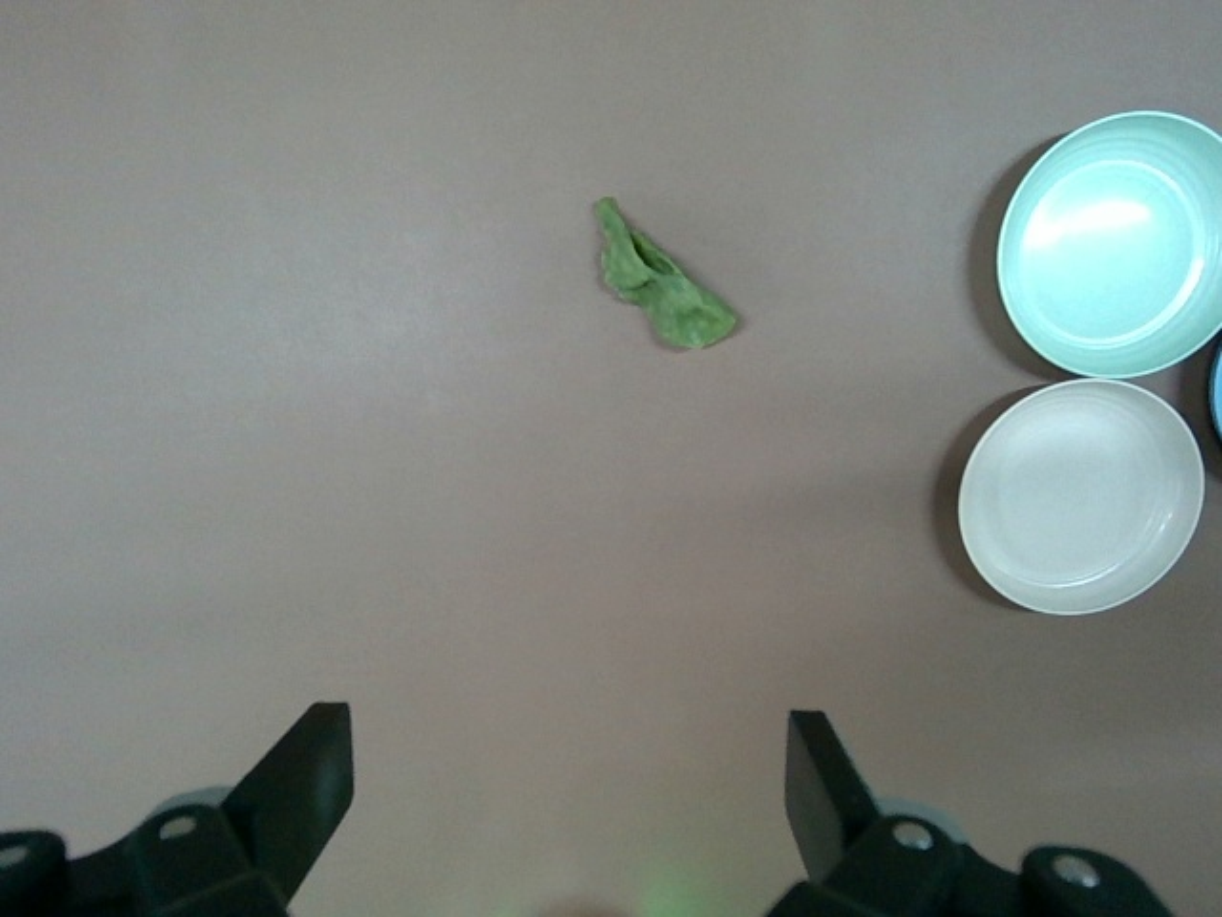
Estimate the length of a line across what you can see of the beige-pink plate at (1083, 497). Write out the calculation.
Real size: about 19.6 cm
Opposite edges: (1081, 381), (1081, 614)
Size in pixels = 614 - 381 = 233 px
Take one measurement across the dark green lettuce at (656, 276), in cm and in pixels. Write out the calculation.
Real size: about 4.7 cm
Opposite edges: (632, 303), (672, 260)
Size in pixels = sqrt((672 - 632)^2 + (303 - 260)^2) = 59 px
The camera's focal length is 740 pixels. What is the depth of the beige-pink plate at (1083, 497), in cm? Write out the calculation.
Distance from the camera = focal length * real size / size in pixels = 740 * 19.6 / 233 = 62.2 cm
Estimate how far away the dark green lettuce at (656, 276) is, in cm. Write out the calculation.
Distance from the camera = focal length * real size / size in pixels = 740 * 4.7 / 59 = 58.9 cm
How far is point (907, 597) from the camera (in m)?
0.641
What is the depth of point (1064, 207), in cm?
57.4
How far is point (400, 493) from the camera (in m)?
0.632
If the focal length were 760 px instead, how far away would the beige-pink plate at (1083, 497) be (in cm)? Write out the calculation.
Distance from the camera = focal length * real size / size in pixels = 760 * 19.6 / 233 = 63.9 cm
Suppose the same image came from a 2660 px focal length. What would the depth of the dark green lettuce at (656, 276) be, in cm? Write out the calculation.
Distance from the camera = focal length * real size / size in pixels = 2660 * 4.7 / 59 = 211.9 cm
